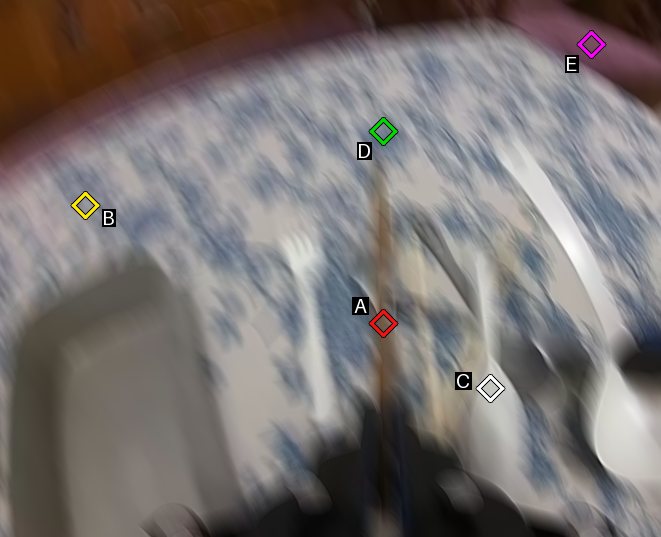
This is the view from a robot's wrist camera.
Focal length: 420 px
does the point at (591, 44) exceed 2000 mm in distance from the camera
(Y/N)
N
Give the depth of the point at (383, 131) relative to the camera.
381 mm
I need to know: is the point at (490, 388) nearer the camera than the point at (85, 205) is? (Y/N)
Y
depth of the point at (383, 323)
161 mm
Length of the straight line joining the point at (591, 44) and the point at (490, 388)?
1037 mm
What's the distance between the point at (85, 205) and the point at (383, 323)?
386 mm
